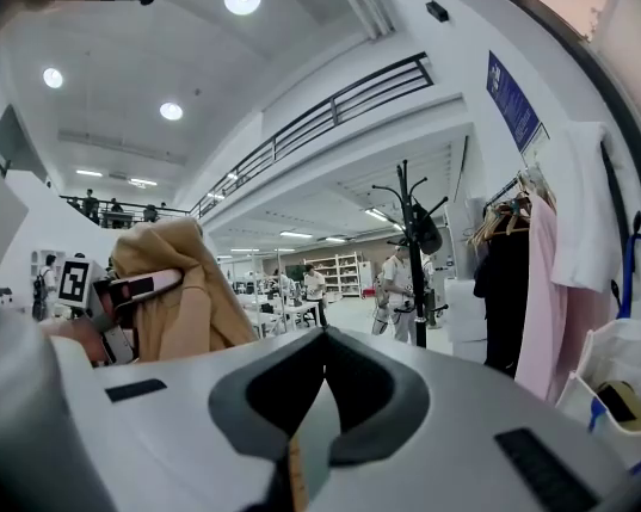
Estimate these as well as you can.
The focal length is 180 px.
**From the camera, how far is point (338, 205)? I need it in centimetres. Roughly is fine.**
~386 cm.

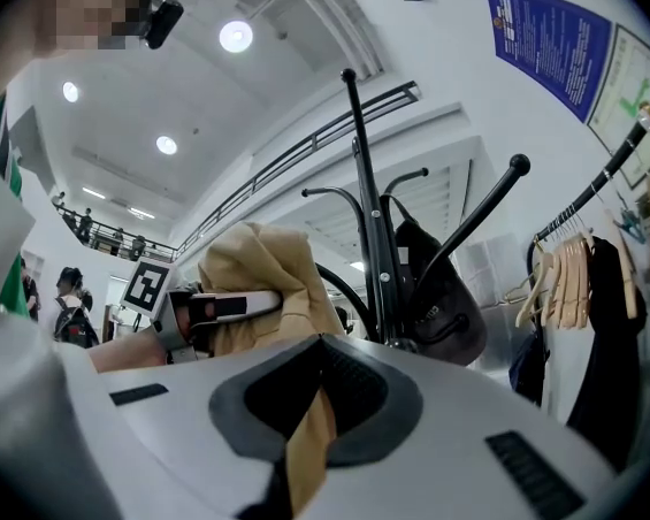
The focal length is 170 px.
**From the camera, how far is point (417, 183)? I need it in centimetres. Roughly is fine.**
~162 cm.

